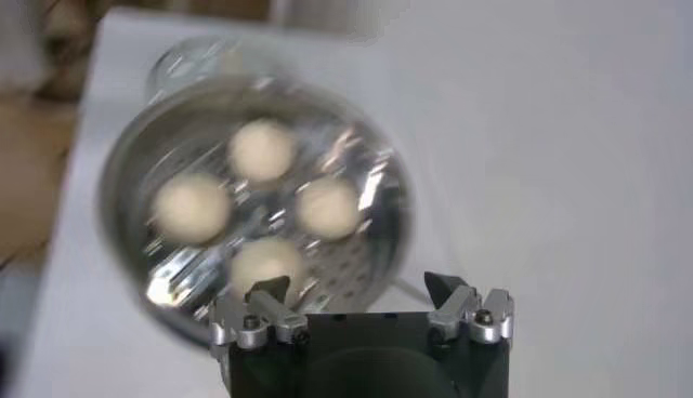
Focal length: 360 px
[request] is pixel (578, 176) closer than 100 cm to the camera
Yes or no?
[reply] yes
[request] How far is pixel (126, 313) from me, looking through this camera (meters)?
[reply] The camera is 0.458 m from pixel (126, 313).
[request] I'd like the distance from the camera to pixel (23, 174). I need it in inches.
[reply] About 48.5 in.
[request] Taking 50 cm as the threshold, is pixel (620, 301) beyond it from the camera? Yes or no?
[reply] yes
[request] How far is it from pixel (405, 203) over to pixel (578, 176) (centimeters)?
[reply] Roughly 58.7 cm.
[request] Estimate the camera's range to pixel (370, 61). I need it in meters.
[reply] The camera is 0.856 m from pixel (370, 61).
